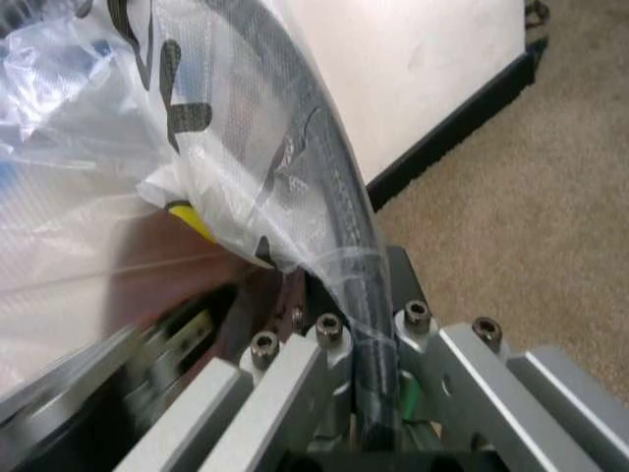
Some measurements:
- Which has the lower depth value, the surface at 222,397 or the surface at 556,160? Reply in plain English.
- From the camera's viewpoint, the closer of the surface at 222,397 and the surface at 556,160 is the surface at 222,397.
- Out of the surface at 549,201 and the surface at 380,271, which one is the farther away? Reply in plain English.
- Ranking the surface at 549,201 and the surface at 380,271 by depth, the farther comes out as the surface at 549,201.
- How far off is the surface at 452,22 from whoever took this picture? Reply in plain English.
- From where the picture was taken, the surface at 452,22 is about 45.6 cm away.
- which is deeper the surface at 327,412 or the surface at 483,24
Reply in plain English.
- Looking at the surface at 327,412 and the surface at 483,24, the one further back is the surface at 483,24.
- dist the surface at 549,201 to the surface at 556,160? Reply in plain English.
- distance from the surface at 549,201 to the surface at 556,160 is roughly 5.6 cm
